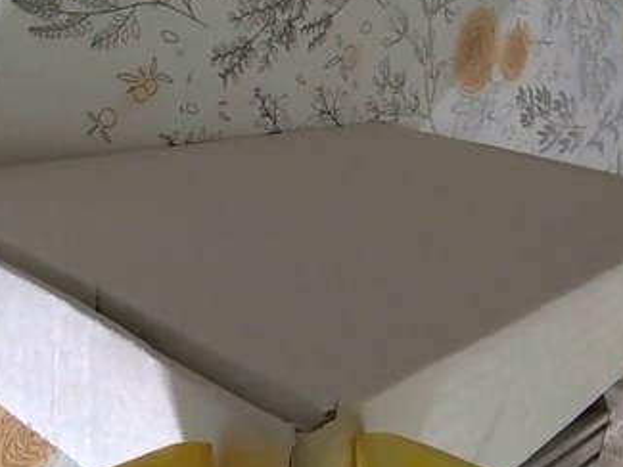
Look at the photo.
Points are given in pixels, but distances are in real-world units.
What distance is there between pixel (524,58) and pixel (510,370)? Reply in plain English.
It comes to 29.7 cm.

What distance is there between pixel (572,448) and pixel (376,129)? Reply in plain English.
It comes to 47.6 cm.

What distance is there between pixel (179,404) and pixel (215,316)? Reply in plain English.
It comes to 1.5 cm.

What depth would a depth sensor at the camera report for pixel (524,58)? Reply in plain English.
Pixel (524,58) sits about 39.1 cm away.

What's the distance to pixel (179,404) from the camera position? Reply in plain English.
It's 10.2 cm away.

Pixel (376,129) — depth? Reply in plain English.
Close to 28.4 cm.

